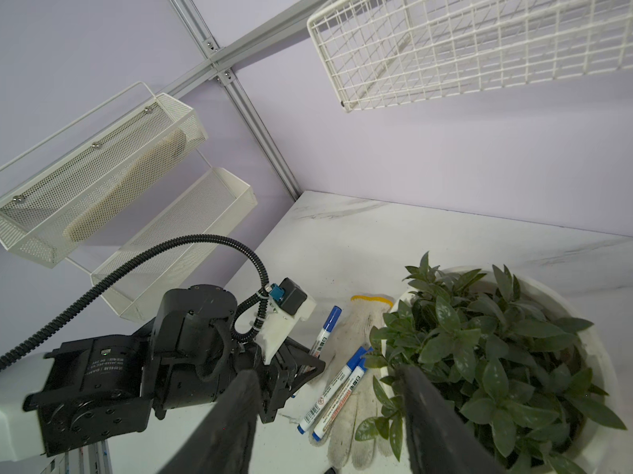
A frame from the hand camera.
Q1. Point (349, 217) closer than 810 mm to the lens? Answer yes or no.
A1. yes

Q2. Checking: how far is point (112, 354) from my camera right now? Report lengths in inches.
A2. 9.7

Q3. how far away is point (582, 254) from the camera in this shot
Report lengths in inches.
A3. 13.9

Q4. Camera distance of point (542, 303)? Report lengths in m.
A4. 0.221

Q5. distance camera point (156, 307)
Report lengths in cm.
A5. 52.4

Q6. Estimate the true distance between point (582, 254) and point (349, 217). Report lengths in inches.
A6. 16.1

